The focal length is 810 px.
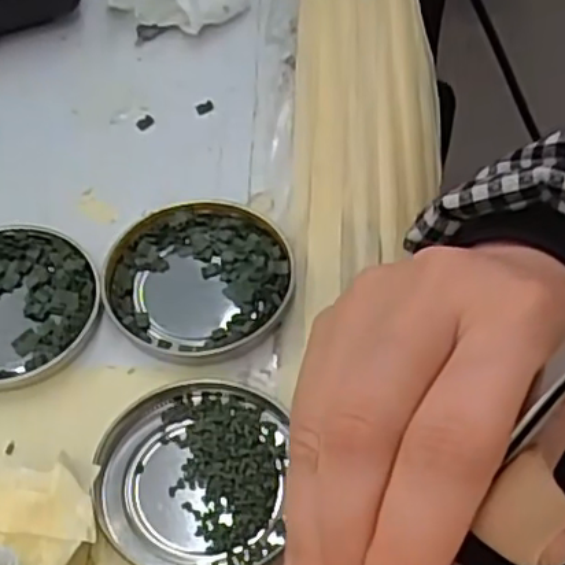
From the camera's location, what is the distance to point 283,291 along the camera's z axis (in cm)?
33.8

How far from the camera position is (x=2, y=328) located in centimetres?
33.9

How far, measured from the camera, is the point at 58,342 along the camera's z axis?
0.326 meters

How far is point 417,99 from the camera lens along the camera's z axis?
16.63 inches

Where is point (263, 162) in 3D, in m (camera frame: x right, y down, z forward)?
(-0.010, -0.054, 0.397)

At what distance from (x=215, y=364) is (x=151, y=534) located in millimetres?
76

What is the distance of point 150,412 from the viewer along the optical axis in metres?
0.312

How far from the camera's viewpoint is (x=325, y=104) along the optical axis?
16.16 inches

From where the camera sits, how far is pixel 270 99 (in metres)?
0.425

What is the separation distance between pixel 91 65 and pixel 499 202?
25.3 centimetres

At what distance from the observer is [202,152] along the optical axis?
0.405 metres

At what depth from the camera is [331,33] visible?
0.443 meters

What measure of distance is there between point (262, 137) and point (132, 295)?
4.32 inches

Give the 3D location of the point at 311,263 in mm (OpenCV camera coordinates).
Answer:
(12, -6, 354)

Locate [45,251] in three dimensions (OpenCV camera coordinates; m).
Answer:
(-0.104, -0.012, 0.357)

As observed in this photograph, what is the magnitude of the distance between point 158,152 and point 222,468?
0.175 metres
